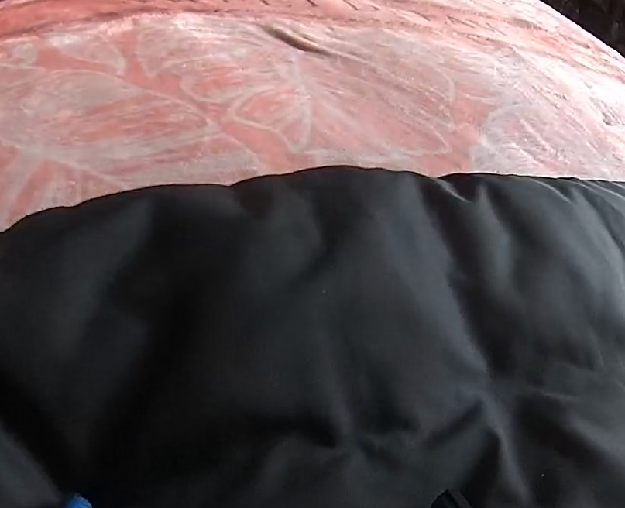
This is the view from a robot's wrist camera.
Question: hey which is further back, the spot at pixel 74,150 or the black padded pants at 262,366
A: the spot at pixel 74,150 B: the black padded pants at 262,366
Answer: A

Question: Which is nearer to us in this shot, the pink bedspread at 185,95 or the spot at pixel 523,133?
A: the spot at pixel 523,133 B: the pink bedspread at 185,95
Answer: B

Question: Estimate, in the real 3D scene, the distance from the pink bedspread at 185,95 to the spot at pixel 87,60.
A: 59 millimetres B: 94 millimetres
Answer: B

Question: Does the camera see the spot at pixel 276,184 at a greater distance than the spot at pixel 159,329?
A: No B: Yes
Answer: B

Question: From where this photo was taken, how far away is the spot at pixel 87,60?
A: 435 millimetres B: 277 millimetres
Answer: B

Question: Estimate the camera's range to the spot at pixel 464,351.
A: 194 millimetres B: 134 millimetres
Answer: B

